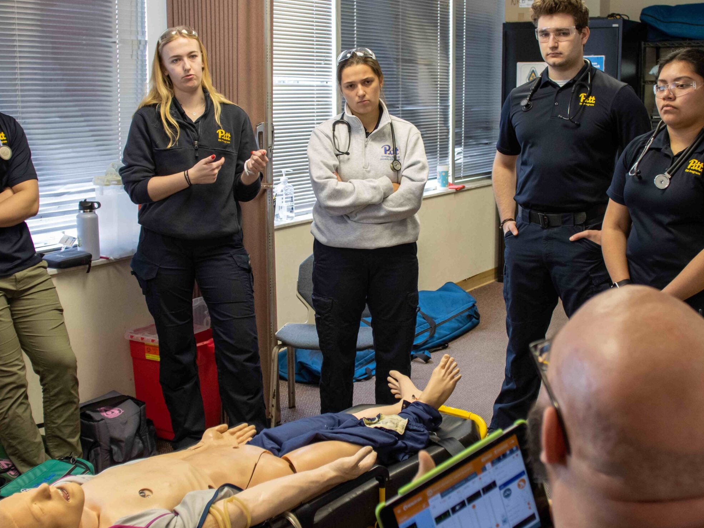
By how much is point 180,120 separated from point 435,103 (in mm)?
2845

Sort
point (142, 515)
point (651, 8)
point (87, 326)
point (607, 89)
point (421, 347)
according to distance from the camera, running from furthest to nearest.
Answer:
1. point (651, 8)
2. point (421, 347)
3. point (87, 326)
4. point (607, 89)
5. point (142, 515)

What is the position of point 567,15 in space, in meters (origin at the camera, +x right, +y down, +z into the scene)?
(0.72, -0.83, 2.61)

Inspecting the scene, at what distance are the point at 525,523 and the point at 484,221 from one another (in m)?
4.81

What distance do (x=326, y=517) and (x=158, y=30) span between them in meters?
2.52

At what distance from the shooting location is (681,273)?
2.21m

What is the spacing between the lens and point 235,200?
3.03 metres

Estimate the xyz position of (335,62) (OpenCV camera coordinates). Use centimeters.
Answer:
(-10, -120, 461)

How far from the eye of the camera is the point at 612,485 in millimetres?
745

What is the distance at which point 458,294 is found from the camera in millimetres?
5026

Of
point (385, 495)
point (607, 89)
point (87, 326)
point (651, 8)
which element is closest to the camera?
point (385, 495)

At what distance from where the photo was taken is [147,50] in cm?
353

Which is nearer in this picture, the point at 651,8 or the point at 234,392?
the point at 234,392

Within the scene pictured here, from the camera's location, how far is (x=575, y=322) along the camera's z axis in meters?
0.79

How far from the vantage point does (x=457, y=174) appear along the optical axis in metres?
5.74

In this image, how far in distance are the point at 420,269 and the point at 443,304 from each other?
38 centimetres

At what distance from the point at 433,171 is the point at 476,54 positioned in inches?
39.6

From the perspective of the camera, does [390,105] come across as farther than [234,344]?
Yes

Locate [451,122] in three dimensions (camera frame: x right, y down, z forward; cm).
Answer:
(71, -101, 558)

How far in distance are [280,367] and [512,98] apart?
187 cm

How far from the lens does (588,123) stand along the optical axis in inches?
103

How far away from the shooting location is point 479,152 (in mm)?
6003

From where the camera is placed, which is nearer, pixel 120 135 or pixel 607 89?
pixel 607 89
